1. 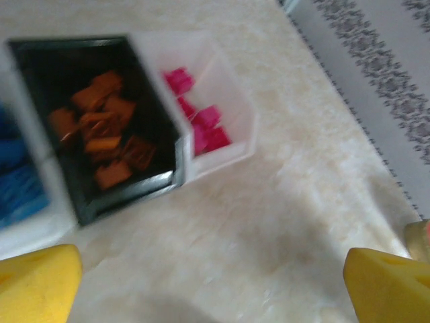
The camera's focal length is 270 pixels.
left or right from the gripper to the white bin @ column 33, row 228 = left
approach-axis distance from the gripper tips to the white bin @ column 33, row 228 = 102mm
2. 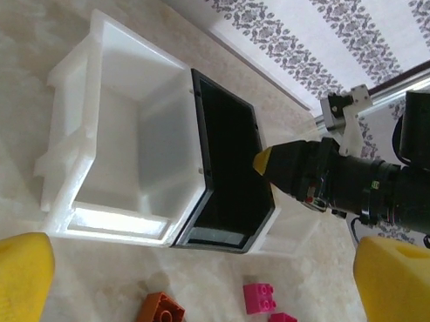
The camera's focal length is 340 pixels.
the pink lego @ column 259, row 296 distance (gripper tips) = 352mm
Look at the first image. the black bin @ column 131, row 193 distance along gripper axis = 161mm
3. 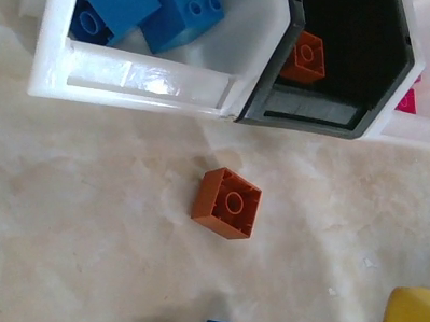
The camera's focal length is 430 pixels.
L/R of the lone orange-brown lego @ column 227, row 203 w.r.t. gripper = right
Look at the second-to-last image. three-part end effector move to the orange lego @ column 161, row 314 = left 34mm / down 192mm / forward 116mm
